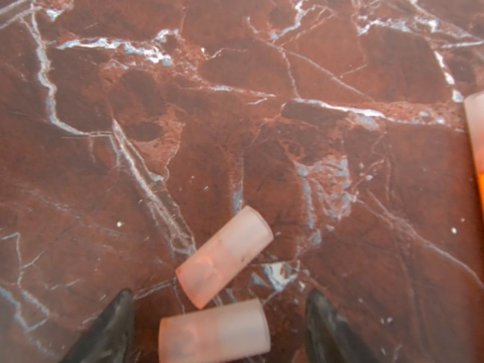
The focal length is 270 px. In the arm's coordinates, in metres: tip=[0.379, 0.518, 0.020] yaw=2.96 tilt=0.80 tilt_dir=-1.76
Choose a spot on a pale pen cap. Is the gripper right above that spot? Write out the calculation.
Pale pen cap: pixel (209, 337)
Going straight down, the gripper lands at: (213, 302)
Offset right in the picture ≈ -0.001 m
Offset up in the picture ≈ -0.010 m
Picture right, in the arm's axes = (cos(yaw), sin(yaw)) = (cos(2.96), sin(2.96)) = (-0.984, 0.181)
Picture up, in the arm's axes = (-sin(yaw), cos(yaw)) = (-0.181, -0.984)
Move = offset right × picture right + offset up × picture up = -0.001 × (-0.984, 0.181) + (-0.010) × (-0.181, -0.984) = (0.003, 0.010) m
New position = tip + move = (0.379, 0.518) + (0.003, 0.010) = (0.382, 0.528) m
Length of the move = √(0.003² + 0.010²) = 0.010 m
Lined up (within 0.02 m)? 0.010 < 0.02, so yes
